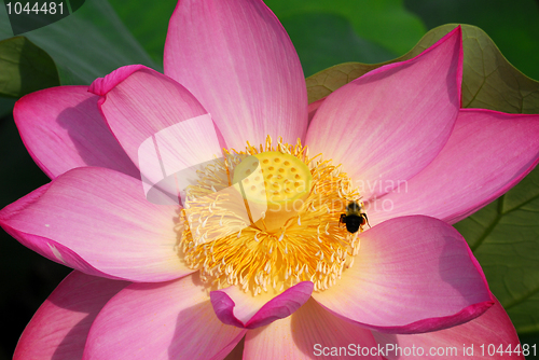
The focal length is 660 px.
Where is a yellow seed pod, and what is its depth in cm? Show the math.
Position in the image: (273, 187)
Edge pixels: (263, 152), (282, 223)
Apparent size = √((282 - 263)² + (223 - 152)²) = 73 px
Actual size ≈ 3.2 cm
Distance = focal length × actual size / apparent size = 660 × 3.2 / 73 = 28.9 cm
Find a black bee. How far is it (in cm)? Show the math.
Position in the image: (354, 218)
Edge pixels: (351, 202), (356, 232)
Apparent size = √((356 - 351)² + (232 - 202)²) = 30 px
Actual size ≈ 1.3 cm
Distance = focal length × actual size / apparent size = 660 × 1.3 / 30 = 28.6 cm
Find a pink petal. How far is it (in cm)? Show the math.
Position in the image: (410, 278)
Edge pixels: (313, 293), (481, 272)
Apparent size = √((481 - 313)² + (293 - 272)²) = 169 px
Actual size ≈ 6.5 cm
Distance = focal length × actual size / apparent size = 660 × 6.5 / 169 = 25.4 cm
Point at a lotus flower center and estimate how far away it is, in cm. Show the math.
Position in the image: (267, 221)
Edge pixels: (179, 227), (358, 197)
Apparent size = √((358 - 179)² + (227 - 197)²) = 181 px
Actual size ≈ 7.9 cm
Distance = focal length × actual size / apparent size = 660 × 7.9 / 181 = 28.8 cm
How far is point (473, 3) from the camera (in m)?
0.396
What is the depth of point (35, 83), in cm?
32.5
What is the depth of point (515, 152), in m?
0.271
